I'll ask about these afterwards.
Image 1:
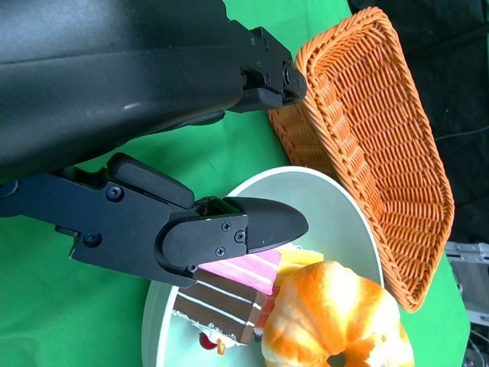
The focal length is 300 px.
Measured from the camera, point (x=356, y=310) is 7.7 inches away.
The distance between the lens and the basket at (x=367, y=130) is 15.5 inches.
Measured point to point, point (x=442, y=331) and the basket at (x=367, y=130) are 16.5 inches apart.
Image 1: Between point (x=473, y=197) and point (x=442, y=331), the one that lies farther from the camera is point (x=473, y=197).
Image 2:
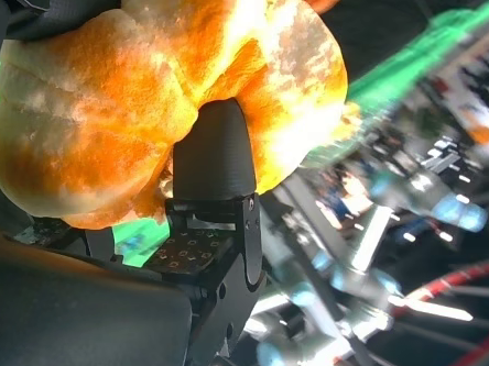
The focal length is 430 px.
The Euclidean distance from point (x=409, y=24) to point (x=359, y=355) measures 27.9 inches.
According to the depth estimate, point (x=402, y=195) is 48.8 inches from the camera.
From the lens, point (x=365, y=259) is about 56.8 inches away.
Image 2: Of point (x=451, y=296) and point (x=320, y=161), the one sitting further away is point (x=451, y=296).
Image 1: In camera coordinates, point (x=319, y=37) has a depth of 9.7 inches.
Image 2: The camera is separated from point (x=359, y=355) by 34.4 inches.
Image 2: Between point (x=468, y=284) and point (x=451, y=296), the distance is 8.9 inches.
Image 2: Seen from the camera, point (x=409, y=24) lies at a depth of 37.7 inches.
